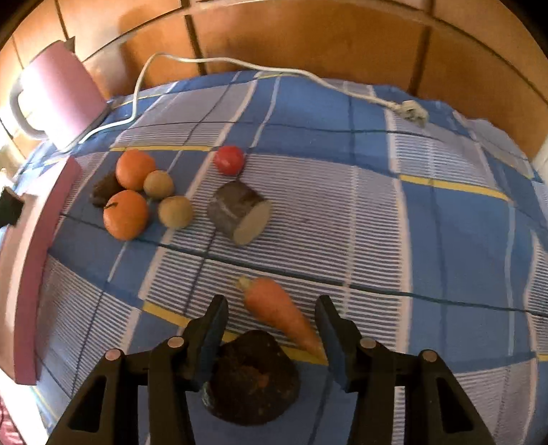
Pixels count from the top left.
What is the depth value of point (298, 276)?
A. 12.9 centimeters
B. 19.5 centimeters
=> A. 12.9 centimeters
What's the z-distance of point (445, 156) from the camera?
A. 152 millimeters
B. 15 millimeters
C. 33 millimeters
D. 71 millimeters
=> A. 152 millimeters
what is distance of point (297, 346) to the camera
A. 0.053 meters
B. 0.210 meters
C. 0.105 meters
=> C. 0.105 meters
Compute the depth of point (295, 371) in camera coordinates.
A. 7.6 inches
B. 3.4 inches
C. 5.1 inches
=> B. 3.4 inches
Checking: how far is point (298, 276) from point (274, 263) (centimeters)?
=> 1.7 centimeters
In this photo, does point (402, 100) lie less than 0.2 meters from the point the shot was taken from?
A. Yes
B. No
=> B. No
